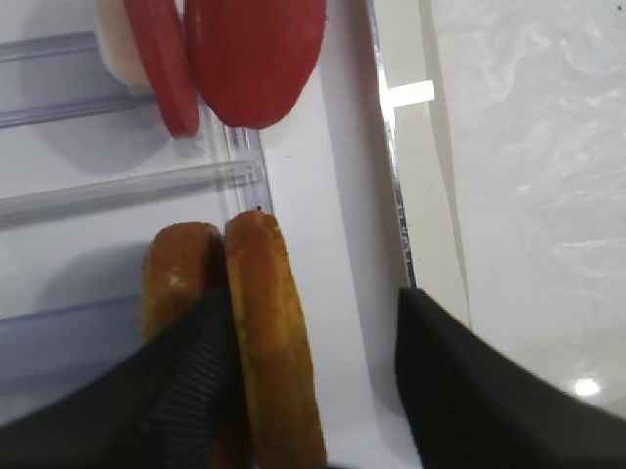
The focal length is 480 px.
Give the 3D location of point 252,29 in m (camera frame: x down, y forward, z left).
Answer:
(-0.063, 0.166, 0.021)

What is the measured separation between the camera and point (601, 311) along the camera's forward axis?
0.796 ft

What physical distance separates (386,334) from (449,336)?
149 millimetres

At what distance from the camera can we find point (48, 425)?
0.204ft

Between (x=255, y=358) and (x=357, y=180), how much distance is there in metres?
0.126

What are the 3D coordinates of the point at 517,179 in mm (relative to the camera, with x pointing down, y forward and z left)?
(-16, 234, -99)

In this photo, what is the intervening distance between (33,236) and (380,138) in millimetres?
165

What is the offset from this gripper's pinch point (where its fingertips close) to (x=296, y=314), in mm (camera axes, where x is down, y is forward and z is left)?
(-1, 6, 6)

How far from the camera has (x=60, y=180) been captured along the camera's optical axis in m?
0.217

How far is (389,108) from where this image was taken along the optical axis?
22.5 cm

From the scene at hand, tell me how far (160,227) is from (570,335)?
208 millimetres

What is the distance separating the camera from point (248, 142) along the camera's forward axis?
0.223m

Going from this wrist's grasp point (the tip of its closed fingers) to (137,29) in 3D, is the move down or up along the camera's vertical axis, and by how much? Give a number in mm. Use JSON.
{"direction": "up", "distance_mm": 82}

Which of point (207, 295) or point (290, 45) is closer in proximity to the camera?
point (207, 295)

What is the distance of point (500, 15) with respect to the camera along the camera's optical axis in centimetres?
22.8

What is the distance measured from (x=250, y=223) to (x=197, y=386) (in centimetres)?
6.0

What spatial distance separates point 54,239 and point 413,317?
181mm

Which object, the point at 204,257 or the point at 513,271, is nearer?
the point at 204,257

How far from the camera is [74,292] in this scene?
0.220 m

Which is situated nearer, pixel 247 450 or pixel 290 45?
pixel 247 450

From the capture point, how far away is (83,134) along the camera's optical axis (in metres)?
0.217

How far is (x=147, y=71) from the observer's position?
14.7 cm

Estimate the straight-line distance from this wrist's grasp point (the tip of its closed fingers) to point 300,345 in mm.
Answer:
8

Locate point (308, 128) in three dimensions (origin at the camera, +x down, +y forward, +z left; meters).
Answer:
(-0.040, 0.226, 0.003)

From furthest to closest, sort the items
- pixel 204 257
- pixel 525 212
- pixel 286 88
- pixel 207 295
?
pixel 525 212 → pixel 286 88 → pixel 204 257 → pixel 207 295

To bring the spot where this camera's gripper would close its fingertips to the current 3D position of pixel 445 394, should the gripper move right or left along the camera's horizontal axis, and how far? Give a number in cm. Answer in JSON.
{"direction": "right", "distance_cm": 2.2}

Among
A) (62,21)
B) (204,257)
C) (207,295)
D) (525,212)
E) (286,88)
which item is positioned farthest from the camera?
(525,212)
